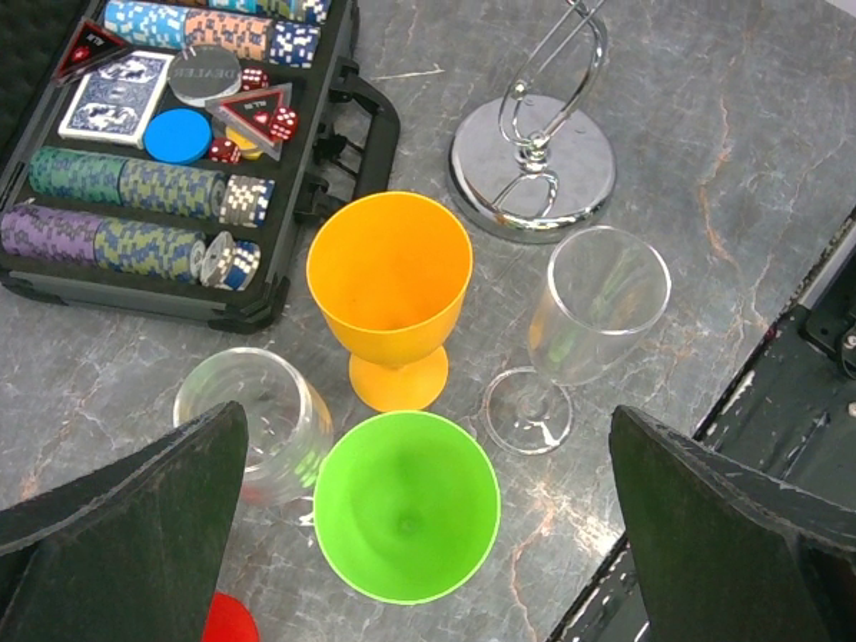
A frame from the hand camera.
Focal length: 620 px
With respect to the gripper tips, the lateral displacement of the blue disc at (178, 129) is 19.6 centimeters to the left.
The blue disc at (178, 129) appears at a camera distance of 47.1 centimeters.
